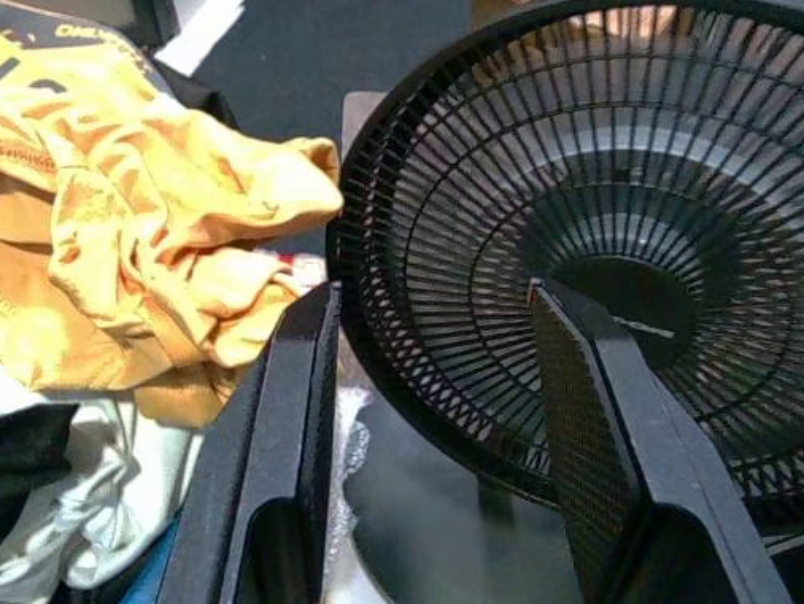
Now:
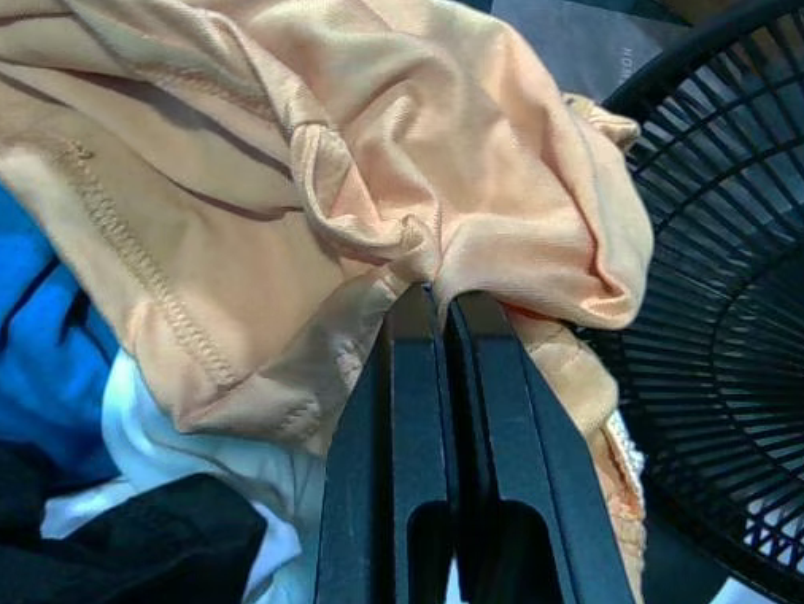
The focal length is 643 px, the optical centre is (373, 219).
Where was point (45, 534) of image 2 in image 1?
out of view
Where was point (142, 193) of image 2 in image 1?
out of view
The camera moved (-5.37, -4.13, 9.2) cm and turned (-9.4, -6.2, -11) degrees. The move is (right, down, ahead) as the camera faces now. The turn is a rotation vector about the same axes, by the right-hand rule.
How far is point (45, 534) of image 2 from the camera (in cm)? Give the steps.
Same point in image 1: out of view, so can't triangulate
Depth ≈ 12.8 cm
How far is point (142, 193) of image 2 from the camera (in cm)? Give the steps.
Same point in image 1: out of view, so can't triangulate
Depth ≈ 14.3 cm
